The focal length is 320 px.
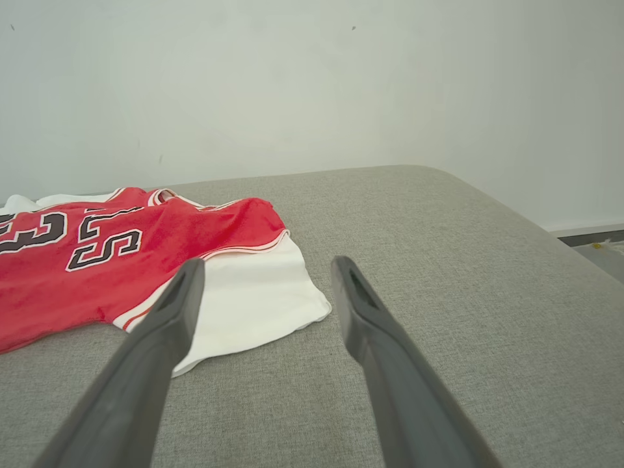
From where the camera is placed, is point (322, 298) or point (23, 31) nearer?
point (322, 298)

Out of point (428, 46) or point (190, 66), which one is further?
point (428, 46)

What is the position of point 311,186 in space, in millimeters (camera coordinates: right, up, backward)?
(-2, 66, -454)

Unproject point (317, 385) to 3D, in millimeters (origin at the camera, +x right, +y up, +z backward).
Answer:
(4, -96, -196)

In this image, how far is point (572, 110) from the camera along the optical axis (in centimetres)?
77.2

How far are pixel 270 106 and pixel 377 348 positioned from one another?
62.0cm

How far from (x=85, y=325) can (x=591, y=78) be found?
102.1 centimetres

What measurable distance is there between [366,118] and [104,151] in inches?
20.62

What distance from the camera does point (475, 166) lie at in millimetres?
786

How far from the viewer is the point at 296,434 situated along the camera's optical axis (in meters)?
0.172

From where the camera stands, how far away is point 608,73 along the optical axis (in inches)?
29.49

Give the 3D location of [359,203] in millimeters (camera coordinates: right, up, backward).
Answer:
(57, 37, -403)

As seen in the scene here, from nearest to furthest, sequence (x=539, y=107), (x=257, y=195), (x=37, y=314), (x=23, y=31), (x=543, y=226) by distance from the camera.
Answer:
1. (x=37, y=314)
2. (x=257, y=195)
3. (x=23, y=31)
4. (x=539, y=107)
5. (x=543, y=226)

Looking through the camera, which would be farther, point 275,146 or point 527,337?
point 275,146

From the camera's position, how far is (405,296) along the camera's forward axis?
0.262 metres

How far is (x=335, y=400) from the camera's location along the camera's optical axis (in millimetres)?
189

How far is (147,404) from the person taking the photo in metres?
0.062

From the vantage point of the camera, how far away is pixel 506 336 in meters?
0.235

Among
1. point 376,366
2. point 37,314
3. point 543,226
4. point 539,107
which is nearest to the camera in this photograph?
point 376,366

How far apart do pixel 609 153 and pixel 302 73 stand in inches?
31.47

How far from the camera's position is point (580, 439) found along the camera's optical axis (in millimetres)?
178

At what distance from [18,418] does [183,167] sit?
0.544m

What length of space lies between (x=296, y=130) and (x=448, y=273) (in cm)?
46.6
